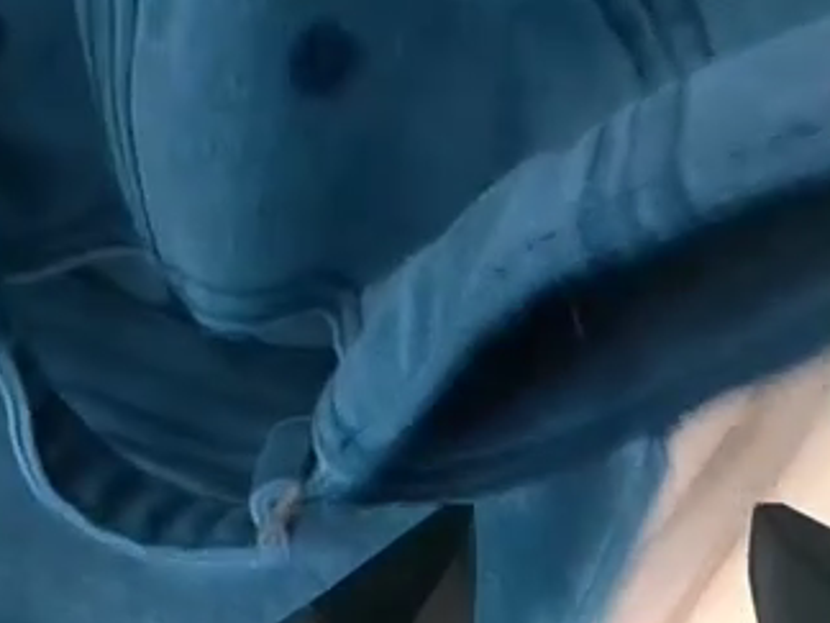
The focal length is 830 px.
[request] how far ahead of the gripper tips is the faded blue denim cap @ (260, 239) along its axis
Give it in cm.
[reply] It's 2.5 cm.
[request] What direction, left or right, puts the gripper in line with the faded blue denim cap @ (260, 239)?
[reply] From what I can see, left.
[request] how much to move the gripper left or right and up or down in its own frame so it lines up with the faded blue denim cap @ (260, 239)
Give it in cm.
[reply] Move 5.1 cm left and 3.6 cm up.
